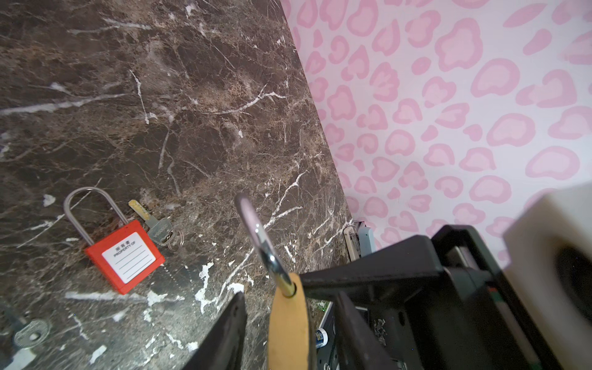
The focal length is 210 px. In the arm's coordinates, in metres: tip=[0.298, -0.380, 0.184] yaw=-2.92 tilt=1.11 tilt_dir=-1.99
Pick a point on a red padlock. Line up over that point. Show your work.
Red padlock: pixel (125, 256)
Where the gripper would land: (286, 304)
Offset right in the image ≈ -0.025 m
Offset up in the image ≈ 0.023 m
Image right, in the arm's axes = (cos(yaw), sin(yaw)) = (cos(-2.92), sin(-2.92)) = (-0.976, -0.220)
Image up, in the arm's axes = (-sin(yaw), cos(yaw)) = (0.220, -0.976)
Move = offset right × image right + offset up × image up = -0.025 × (-0.976, -0.220) + 0.023 × (0.220, -0.976) = (0.029, -0.017) m
New position = tip + move = (0.298, -0.380) + (0.029, -0.017) = (0.327, -0.397) m
Distance to move = √(0.029² + (-0.017)²) = 0.034 m
Lined up to begin with (within 0.02 m)? 0.034 ≥ 0.02, so no
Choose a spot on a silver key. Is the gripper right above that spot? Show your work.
Silver key: pixel (156, 224)
Where the gripper would land: (286, 304)
Offset right in the image ≈ 0.000 m
Offset up in the image ≈ 0.053 m
Image right, in the arm's axes = (cos(yaw), sin(yaw)) = (cos(-2.92), sin(-2.92)) = (-0.976, -0.220)
Image up, in the arm's axes = (-sin(yaw), cos(yaw)) = (0.220, -0.976)
Move = offset right × image right + offset up × image up = 0.000 × (-0.976, -0.220) + 0.053 × (0.220, -0.976) = (0.012, -0.052) m
New position = tip + move = (0.298, -0.380) + (0.012, -0.052) = (0.310, -0.432) m
Distance to move = √(0.012² + (-0.052)²) = 0.053 m
Lined up (within 0.02 m)? 0.053 ≥ 0.02, so no
